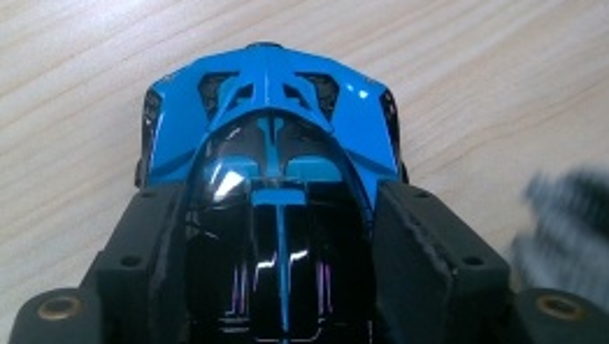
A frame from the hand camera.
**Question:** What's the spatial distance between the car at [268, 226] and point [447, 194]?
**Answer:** Somewhere around 3.2in.

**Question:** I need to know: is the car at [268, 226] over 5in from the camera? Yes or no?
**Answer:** no

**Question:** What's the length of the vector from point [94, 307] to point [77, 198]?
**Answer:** Looks like 3.3in.

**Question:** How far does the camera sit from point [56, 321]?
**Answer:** That's 2.4in.

